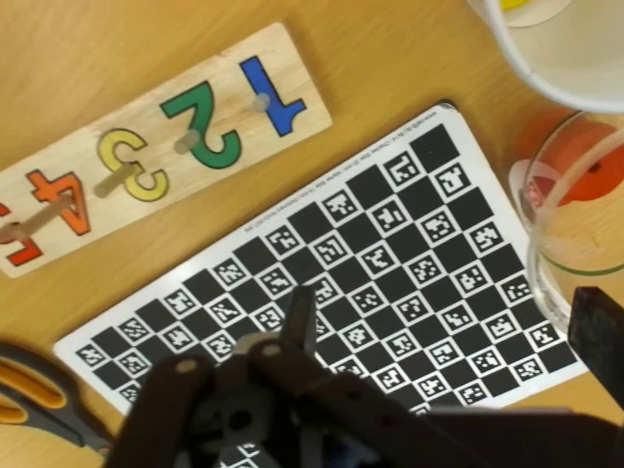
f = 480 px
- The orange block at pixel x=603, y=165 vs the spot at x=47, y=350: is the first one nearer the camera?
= yes
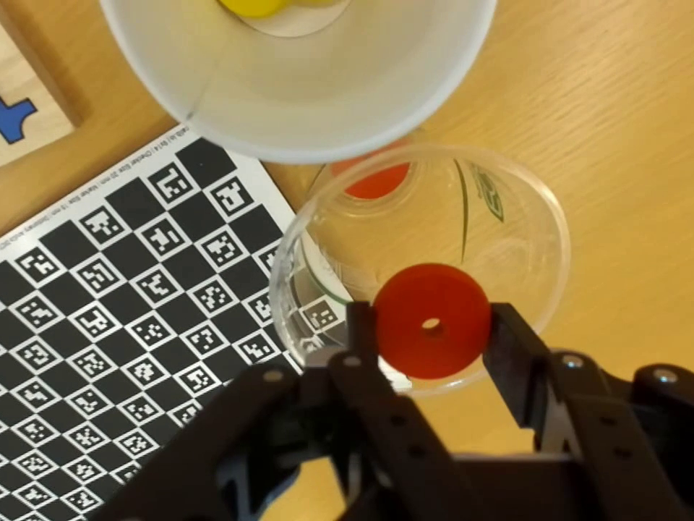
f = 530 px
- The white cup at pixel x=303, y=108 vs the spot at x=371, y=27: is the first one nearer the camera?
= yes
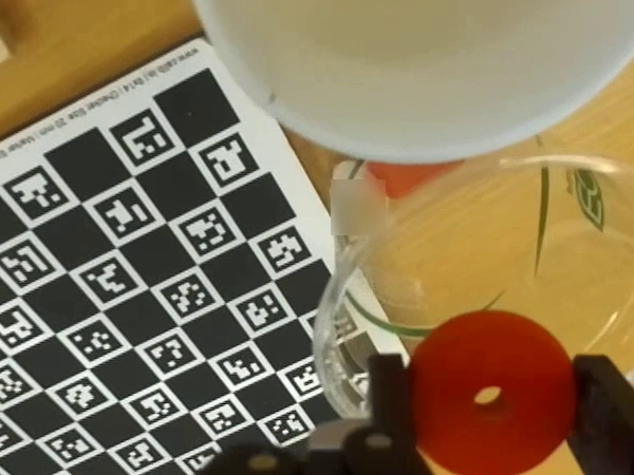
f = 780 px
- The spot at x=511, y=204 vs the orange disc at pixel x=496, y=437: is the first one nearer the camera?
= no
